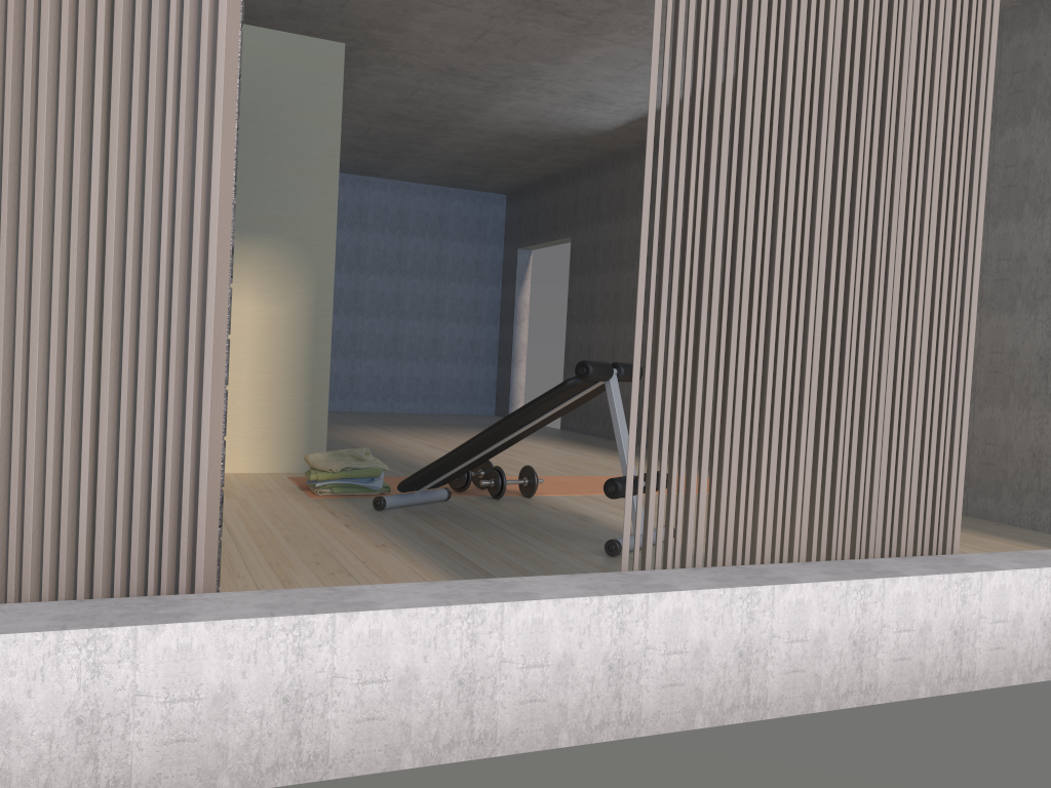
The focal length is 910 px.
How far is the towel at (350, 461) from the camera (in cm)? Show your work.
Edge pixels: (305, 462), (379, 460)
Physical size: about 38.4 cm
Apparent size = sqrt((379 - 305)^2 + (462 - 460)^2) = 74 px
Depth = focal length * physical size / apparent size = 910 * 38.4 / 74 = 472.2 cm
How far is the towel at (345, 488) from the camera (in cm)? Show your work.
Edge pixels: (311, 491), (390, 487)
Physical size: about 41.5 cm
Apparent size = sqrt((390 - 311)^2 + (491 - 487)^2) = 79 px
Depth = focal length * physical size / apparent size = 910 * 41.5 / 79 = 478.0 cm
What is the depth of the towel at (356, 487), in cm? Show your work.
Edge pixels: (314, 491), (390, 487)
Physical size: about 39.7 cm
Apparent size = sqrt((390 - 314)^2 + (491 - 487)^2) = 76 px
Depth = focal length * physical size / apparent size = 910 * 39.7 / 76 = 475.4 cm
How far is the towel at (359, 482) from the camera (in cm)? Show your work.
Edge pixels: (310, 485), (384, 475)
Physical size: about 38.7 cm
Apparent size = sqrt((384 - 310)^2 + (485 - 475)^2) = 75 px
Depth = focal length * physical size / apparent size = 910 * 38.7 / 75 = 469.6 cm
